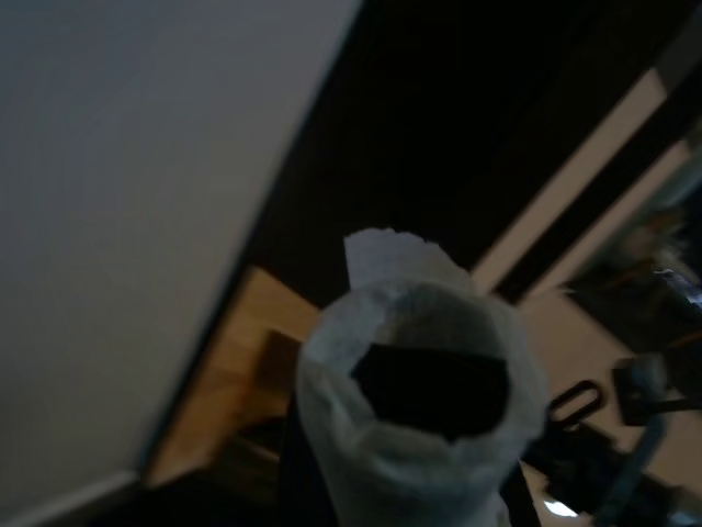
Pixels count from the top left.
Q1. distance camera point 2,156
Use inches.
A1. It's about 10.1 inches away.

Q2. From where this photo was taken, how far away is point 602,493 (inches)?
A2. That's 12.8 inches.

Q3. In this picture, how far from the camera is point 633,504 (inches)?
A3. About 12.7 inches.

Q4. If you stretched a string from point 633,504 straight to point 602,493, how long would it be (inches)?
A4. I get 0.8 inches.

